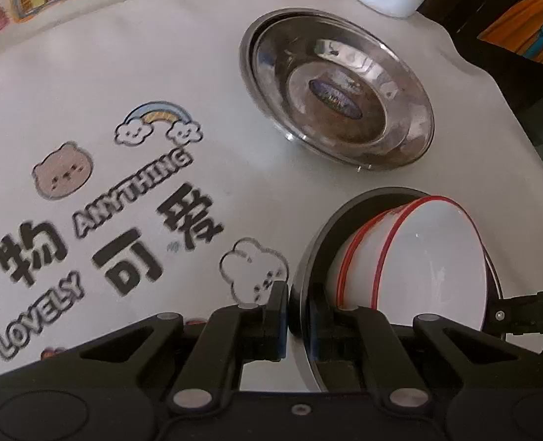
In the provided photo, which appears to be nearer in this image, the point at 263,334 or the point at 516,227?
the point at 263,334

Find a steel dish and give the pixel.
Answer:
(316,253)

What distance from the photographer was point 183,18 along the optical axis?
0.277 m

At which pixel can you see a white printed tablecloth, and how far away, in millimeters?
(110, 209), 203 millimeters

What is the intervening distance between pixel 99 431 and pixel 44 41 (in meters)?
0.287

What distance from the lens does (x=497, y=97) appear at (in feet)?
1.339

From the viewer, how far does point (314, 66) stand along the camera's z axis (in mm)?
291

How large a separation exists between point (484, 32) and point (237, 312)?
0.862m

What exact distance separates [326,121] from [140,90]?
0.140 metres

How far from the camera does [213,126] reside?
0.812 feet

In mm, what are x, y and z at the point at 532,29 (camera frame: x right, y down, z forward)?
(649, -476, 660)

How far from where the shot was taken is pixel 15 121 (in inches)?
7.73

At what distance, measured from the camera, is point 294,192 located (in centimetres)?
24.9

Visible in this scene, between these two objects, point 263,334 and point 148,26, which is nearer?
point 263,334

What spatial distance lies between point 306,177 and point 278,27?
128 mm

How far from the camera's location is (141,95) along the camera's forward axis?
0.776ft

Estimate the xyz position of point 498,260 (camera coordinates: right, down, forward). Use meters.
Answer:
(0.209, 0.039, 0.294)

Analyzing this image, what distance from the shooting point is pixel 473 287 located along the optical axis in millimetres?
164

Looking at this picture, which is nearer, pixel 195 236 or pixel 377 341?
pixel 377 341
